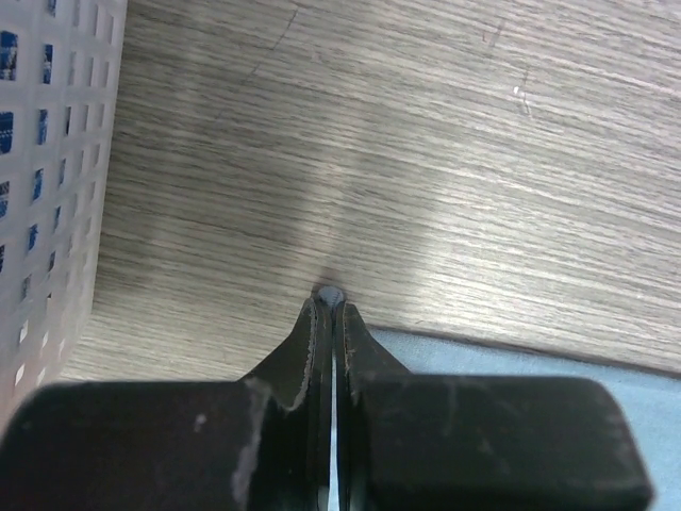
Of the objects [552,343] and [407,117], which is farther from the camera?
[552,343]

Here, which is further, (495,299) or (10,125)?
(495,299)

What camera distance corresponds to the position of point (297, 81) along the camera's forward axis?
0.13m

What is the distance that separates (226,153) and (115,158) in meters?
0.04

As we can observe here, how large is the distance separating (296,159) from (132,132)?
5.3 centimetres

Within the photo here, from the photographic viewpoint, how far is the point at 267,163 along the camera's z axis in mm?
137

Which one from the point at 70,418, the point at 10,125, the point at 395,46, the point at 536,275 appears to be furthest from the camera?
the point at 536,275

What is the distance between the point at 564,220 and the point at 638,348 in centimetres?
6.3

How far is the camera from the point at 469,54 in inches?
5.08

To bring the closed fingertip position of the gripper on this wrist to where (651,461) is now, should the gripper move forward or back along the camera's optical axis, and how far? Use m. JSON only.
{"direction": "forward", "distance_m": 0.028}

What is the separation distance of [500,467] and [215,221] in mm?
128

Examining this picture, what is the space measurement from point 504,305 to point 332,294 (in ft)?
0.21

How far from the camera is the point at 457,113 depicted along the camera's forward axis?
134 millimetres

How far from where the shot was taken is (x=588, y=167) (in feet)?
0.46

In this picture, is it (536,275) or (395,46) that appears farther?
(536,275)

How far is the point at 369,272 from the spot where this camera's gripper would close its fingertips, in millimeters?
19

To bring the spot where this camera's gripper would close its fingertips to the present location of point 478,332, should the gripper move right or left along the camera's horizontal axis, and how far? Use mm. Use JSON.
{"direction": "right", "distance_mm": 55}

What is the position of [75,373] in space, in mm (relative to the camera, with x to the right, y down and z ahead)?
(-102, 44, 158)

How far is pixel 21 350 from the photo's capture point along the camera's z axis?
9.8 centimetres

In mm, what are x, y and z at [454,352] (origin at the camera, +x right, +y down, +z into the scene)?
(43, 36, 158)

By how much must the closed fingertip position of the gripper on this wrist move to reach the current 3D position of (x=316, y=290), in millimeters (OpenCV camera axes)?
(-6, -7, 1)

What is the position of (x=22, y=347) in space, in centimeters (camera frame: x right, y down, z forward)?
(-7.6, 2.1, 9.8)

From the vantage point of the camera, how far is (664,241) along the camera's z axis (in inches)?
5.84

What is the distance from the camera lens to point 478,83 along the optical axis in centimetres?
13.2

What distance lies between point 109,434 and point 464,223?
131 mm

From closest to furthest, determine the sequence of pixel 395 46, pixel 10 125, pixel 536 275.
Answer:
pixel 10 125
pixel 395 46
pixel 536 275

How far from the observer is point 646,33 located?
0.13 meters
